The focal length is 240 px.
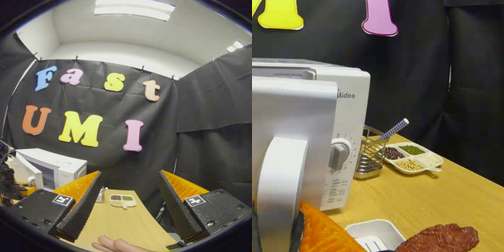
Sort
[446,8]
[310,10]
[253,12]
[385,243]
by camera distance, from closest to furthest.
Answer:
[385,243] → [253,12] → [310,10] → [446,8]

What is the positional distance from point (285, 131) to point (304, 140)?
0.013 meters

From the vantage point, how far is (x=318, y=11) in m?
0.625

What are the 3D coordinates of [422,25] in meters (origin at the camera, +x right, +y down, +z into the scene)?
(0.221, -0.455, 0.885)

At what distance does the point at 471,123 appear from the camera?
1.019 metres

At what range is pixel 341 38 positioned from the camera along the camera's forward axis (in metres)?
0.690

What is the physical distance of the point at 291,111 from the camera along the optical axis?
0.125 m

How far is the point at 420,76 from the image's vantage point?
3.038 feet

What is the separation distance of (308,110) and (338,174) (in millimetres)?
195

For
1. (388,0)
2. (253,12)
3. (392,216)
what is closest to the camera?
(392,216)

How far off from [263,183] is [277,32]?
2.032 ft

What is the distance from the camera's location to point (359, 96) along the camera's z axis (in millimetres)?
266

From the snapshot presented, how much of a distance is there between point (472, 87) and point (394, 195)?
0.757 meters

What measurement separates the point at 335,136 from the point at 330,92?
0.146m

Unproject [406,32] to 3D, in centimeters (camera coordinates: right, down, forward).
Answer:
(13.7, -39.8, 84.1)

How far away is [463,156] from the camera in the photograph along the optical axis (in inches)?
42.16

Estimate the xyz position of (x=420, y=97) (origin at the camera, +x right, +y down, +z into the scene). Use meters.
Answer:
(0.183, -0.127, 0.952)

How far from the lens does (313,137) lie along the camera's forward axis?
136 mm

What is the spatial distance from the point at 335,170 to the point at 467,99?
0.877m

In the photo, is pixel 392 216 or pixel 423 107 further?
pixel 423 107

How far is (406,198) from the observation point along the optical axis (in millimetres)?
425

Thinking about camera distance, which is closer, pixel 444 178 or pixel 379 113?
pixel 444 178

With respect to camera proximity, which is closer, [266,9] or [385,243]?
[385,243]
